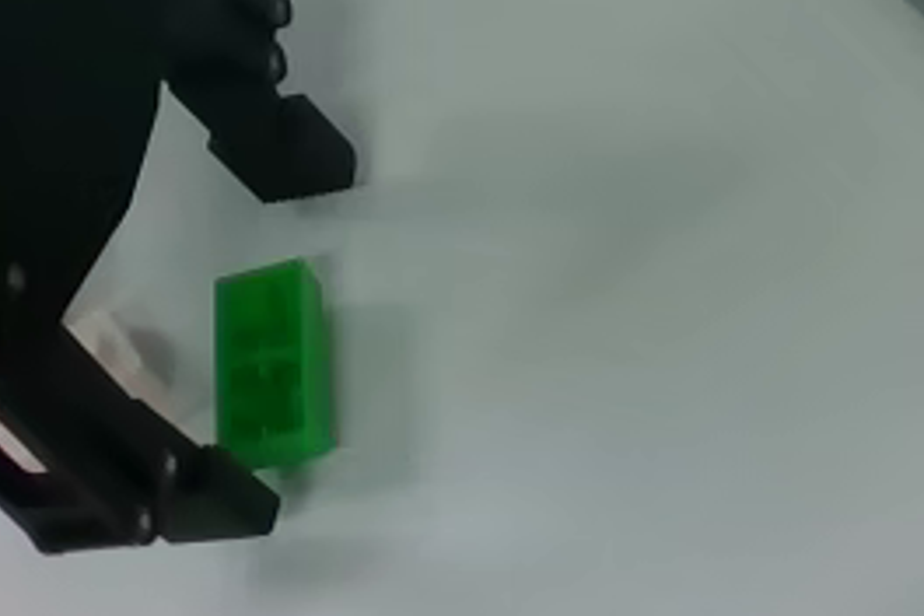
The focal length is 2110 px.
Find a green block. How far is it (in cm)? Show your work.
Position in the image: (271, 369)
Edges: (215, 367), (334, 367)
Size in pixels = 334 - 215 = 119 px
Real size ~ 1.9 cm
Distance = focal length * real size / size in pixels = 2110 * 1.9 / 119 = 33.7 cm
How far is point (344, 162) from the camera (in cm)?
35.7
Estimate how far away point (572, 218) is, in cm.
34.0
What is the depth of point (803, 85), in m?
0.338
